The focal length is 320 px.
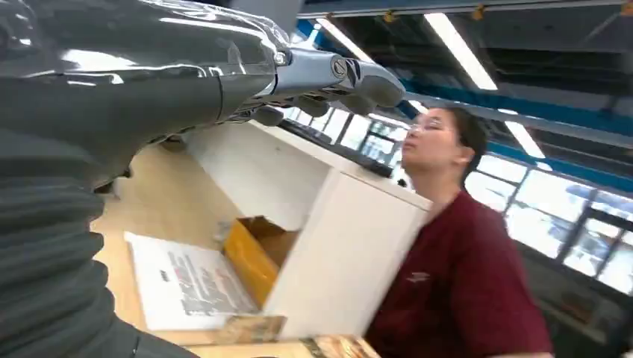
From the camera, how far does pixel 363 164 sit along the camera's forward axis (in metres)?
0.398
